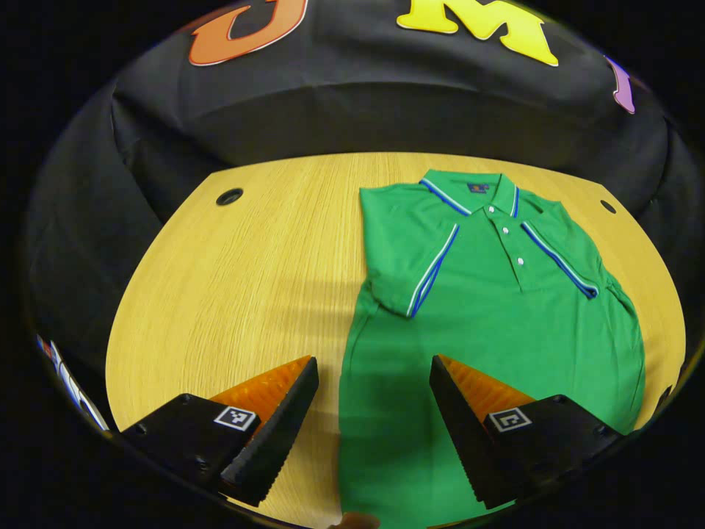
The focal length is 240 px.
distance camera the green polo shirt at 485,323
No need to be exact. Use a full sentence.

The photo places the green polo shirt at 485,323 at a depth of 7 in.

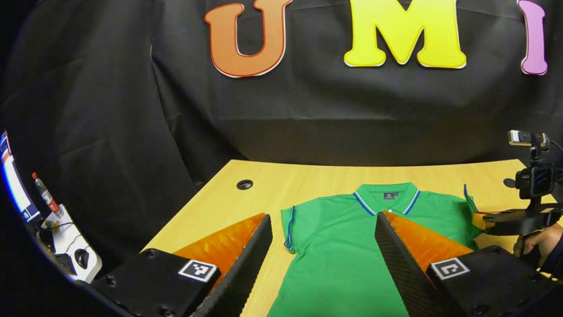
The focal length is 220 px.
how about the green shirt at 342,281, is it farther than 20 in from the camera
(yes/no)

No

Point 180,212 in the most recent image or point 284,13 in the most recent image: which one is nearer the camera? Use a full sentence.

Looking at point 180,212 in the most recent image and point 284,13 in the most recent image, the camera sits closer to point 284,13 in the most recent image.

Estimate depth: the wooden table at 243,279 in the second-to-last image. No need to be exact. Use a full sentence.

The wooden table at 243,279 in the second-to-last image appears at a camera distance of 9 in.

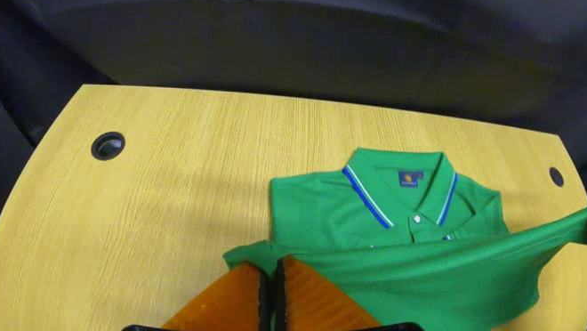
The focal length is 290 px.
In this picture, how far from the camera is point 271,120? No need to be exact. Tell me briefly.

The camera is separated from point 271,120 by 16 in.

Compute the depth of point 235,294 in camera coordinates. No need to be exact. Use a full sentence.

The estimated depth of point 235,294 from the camera is 4 in.

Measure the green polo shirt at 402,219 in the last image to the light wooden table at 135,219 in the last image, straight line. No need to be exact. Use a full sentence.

The real-world distance between the green polo shirt at 402,219 in the last image and the light wooden table at 135,219 in the last image is approximately 12 in.

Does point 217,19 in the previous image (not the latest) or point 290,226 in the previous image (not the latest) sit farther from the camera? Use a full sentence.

Of point 217,19 in the previous image (not the latest) and point 290,226 in the previous image (not the latest), the one sitting further away is point 217,19 in the previous image (not the latest).

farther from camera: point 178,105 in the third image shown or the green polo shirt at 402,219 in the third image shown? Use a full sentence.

Of point 178,105 in the third image shown and the green polo shirt at 402,219 in the third image shown, the one with the larger depth is point 178,105 in the third image shown.

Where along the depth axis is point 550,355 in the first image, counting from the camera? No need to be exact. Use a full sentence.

The z-distance from the camera to point 550,355 in the first image is 6 in.

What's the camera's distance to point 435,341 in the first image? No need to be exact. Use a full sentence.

In camera coordinates, point 435,341 in the first image has a depth of 7 in.

